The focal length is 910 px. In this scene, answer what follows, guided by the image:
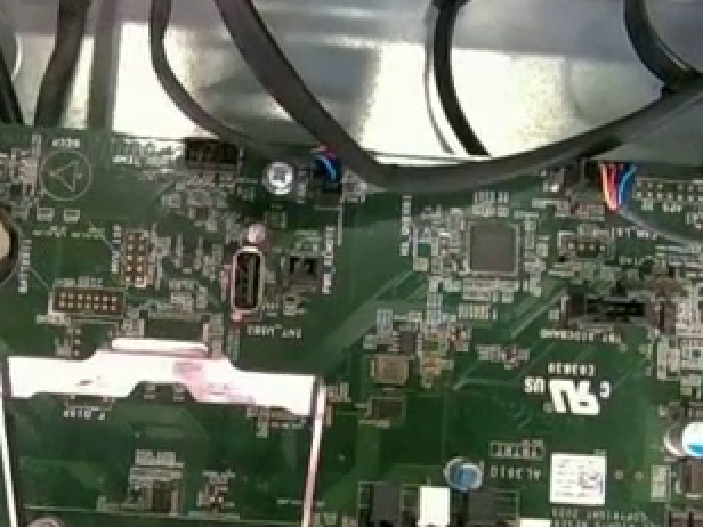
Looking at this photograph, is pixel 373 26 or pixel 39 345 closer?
pixel 39 345

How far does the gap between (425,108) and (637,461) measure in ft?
0.33

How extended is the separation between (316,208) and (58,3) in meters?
0.09

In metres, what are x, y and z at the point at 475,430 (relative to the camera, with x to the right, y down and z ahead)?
(0.029, 0.039, 0.214)

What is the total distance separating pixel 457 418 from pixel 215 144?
0.280 feet

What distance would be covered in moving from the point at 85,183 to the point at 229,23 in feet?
0.23

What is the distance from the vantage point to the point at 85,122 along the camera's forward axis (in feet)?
0.75

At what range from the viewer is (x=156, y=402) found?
0.671ft

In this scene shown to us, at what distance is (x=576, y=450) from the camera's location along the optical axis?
0.22 metres

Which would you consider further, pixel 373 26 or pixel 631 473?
pixel 373 26

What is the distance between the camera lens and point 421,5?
0.24 m

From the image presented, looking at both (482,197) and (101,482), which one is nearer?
(101,482)

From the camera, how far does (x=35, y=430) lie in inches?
7.87

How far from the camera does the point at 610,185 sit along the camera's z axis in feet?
0.68

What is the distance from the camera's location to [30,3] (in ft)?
0.77

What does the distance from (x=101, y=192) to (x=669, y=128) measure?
0.475ft

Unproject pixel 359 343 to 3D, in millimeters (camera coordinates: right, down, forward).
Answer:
(2, 19, 213)

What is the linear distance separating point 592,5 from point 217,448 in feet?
0.49

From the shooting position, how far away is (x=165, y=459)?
20.3cm

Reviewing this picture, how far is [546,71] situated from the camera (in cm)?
24.5

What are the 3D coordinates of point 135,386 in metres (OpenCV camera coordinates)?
(-0.050, 0.028, 0.204)
